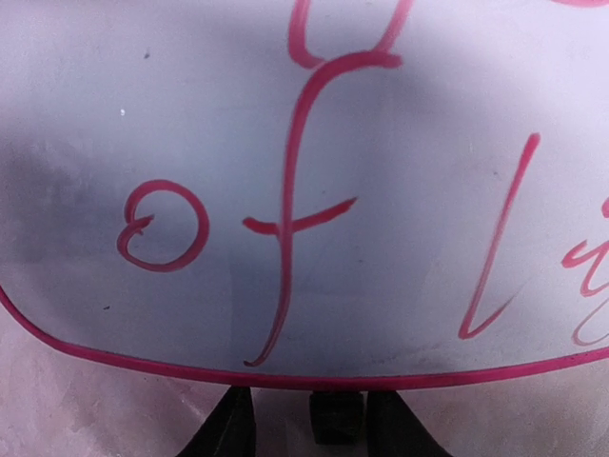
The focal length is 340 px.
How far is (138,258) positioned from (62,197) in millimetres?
24

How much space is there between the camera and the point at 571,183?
0.056m

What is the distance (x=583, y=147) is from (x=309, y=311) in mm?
72

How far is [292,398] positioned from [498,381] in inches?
2.81

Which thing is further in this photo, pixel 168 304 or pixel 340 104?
pixel 168 304

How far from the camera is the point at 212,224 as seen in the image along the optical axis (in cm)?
6.7

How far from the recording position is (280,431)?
0.094 m

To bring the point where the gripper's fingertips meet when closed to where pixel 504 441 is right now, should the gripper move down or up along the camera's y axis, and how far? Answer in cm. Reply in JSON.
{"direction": "down", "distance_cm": 2.1}

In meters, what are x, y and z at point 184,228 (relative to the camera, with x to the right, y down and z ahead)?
(-0.025, 0.000, 0.067)

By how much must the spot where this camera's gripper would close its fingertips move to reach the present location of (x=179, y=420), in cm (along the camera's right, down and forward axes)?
(-4.4, 1.4, 0.2)

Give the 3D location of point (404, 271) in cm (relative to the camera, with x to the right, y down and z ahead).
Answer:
(2.1, 0.9, 6.9)

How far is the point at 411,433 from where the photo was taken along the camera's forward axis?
6.3 cm

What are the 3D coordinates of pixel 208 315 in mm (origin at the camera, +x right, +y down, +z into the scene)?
(-24, 21, 79)

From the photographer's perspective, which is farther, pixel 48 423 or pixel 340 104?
pixel 48 423

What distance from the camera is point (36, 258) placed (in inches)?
2.87

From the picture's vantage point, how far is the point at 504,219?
6.1 cm

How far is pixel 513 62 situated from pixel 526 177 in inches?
0.90

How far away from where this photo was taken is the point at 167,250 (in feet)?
0.230

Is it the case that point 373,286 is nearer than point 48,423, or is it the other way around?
point 373,286

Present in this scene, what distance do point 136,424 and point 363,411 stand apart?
0.259ft

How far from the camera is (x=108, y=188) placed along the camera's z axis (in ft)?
0.204

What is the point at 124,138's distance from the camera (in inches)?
2.22

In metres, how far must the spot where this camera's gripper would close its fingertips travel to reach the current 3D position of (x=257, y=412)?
0.019

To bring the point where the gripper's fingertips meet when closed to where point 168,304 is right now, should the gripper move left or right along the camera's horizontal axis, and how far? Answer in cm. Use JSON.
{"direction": "left", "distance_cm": 3.5}
